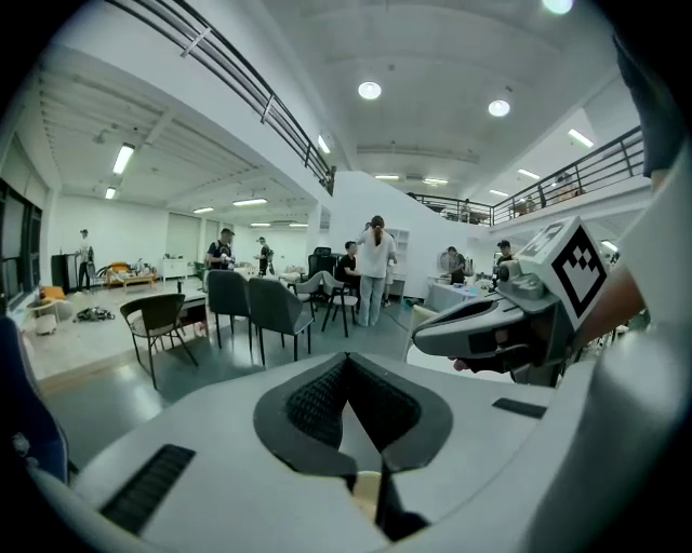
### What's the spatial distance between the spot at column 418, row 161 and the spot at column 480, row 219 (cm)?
That's roughly 396.9 cm.

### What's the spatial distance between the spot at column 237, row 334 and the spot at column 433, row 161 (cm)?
That's roughly 941.0 cm.

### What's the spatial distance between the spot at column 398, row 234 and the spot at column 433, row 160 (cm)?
That's roughly 529.7 cm.

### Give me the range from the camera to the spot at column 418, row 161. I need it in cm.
664.7 cm, roughly.

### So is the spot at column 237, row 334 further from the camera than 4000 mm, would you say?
No.

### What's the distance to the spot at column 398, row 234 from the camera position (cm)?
About 444.7 cm from the camera.

